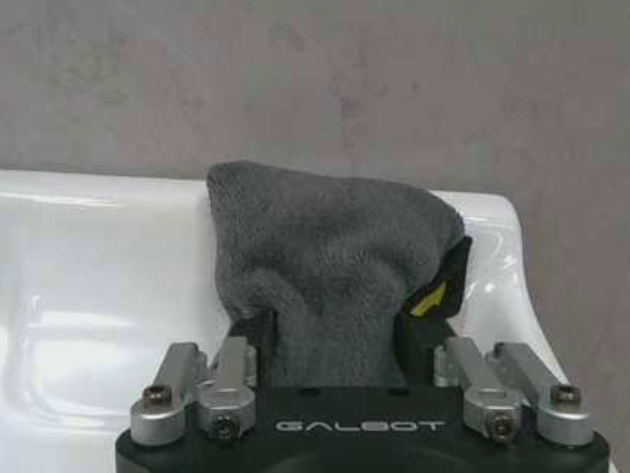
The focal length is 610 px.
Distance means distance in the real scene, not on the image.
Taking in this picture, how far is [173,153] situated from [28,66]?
0.070 m

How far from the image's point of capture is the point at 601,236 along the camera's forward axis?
30.2cm

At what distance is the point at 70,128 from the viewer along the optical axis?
0.262 meters

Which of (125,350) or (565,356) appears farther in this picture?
(565,356)

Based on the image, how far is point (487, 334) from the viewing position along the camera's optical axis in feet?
0.788

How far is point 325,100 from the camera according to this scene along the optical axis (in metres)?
0.261

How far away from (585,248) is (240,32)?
0.654 ft

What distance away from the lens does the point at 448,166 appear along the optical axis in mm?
279

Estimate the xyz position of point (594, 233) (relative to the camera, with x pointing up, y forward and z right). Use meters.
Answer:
(0.002, 0.300, 0.139)

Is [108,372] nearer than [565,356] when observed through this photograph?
Yes

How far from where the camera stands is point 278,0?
238mm

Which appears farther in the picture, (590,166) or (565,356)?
(565,356)

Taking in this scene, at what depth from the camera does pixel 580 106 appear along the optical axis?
0.875 feet

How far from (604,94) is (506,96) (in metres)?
0.044

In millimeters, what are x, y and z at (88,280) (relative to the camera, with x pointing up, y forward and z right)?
(-18, 257, -96)

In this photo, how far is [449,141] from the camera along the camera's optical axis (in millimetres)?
273

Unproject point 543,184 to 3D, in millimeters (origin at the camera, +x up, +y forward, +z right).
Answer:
(25, 286, 108)

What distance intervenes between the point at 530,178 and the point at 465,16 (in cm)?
8.4

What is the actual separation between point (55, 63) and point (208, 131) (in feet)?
0.228

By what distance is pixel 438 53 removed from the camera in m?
0.252

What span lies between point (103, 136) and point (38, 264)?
62mm
